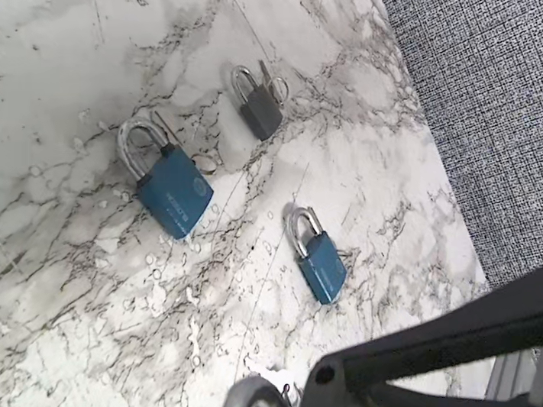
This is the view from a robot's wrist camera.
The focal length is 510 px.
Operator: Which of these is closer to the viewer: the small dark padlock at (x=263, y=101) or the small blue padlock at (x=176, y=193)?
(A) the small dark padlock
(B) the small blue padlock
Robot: (B) the small blue padlock
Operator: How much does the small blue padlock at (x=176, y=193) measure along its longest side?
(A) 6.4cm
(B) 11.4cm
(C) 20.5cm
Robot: (A) 6.4cm
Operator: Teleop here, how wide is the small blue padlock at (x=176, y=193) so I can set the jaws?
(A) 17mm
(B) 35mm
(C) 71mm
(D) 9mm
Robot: (B) 35mm
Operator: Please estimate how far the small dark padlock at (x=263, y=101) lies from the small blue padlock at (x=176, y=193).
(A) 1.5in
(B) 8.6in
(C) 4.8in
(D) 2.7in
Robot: (C) 4.8in
